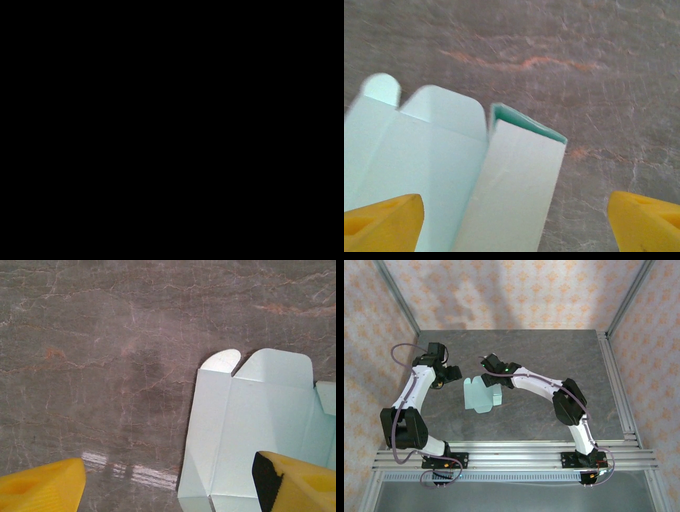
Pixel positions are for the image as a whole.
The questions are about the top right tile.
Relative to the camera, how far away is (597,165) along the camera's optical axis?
21.0 centimetres

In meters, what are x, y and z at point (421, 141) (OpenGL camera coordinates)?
(-0.092, -0.018, -0.204)

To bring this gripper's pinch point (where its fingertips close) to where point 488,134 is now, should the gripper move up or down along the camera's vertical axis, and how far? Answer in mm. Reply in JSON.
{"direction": "up", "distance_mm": 25}

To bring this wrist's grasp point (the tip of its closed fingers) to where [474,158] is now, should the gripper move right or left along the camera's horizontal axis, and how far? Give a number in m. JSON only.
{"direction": "left", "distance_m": 0.040}

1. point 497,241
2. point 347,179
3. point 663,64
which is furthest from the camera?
point 663,64

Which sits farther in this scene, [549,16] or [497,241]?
[549,16]

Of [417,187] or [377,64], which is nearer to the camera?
[417,187]

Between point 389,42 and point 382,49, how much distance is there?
12 mm

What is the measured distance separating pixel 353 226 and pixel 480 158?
13.4 cm

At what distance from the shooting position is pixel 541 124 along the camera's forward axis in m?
0.216

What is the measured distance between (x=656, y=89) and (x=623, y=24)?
9.0 centimetres

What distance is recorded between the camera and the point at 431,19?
237 mm

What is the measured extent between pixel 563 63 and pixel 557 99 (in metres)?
0.046

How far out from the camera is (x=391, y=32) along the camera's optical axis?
23.0cm

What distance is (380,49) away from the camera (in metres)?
0.224

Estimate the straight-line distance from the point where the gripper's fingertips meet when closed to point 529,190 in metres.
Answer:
0.012

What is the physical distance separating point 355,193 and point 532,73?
0.211 meters

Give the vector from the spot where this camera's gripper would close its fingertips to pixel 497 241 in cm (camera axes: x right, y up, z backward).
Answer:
(-0.8, -2.0, -0.3)

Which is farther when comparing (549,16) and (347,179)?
(549,16)

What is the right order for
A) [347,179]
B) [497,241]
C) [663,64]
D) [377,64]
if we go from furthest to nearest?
[663,64], [377,64], [347,179], [497,241]

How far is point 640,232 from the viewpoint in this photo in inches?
2.81

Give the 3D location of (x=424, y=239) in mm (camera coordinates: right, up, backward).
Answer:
(-81, -104, -184)

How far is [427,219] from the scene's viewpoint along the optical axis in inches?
7.39

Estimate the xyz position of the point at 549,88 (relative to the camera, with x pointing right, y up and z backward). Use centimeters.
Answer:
(4.0, 4.0, -22.7)

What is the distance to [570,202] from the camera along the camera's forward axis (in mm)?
200

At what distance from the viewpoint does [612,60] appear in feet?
0.788

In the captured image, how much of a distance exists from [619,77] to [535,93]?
0.102 meters
